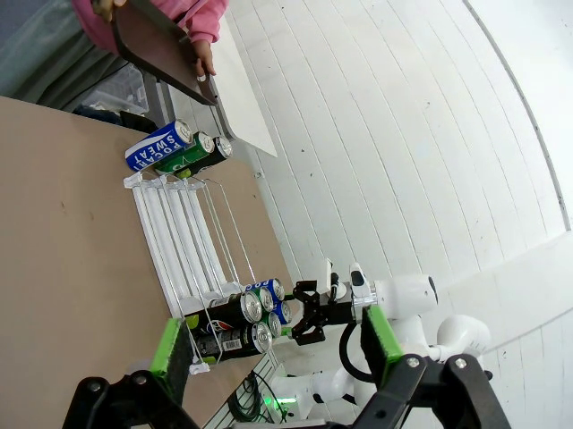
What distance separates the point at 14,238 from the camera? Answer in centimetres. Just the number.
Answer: 30.2
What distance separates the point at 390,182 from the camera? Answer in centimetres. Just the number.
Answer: 200.2
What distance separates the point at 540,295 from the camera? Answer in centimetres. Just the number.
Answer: 165.5
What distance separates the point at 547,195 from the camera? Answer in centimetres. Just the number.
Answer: 165.8
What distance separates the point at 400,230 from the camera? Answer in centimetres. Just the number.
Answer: 199.5
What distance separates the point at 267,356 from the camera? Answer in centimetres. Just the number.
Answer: 110.2
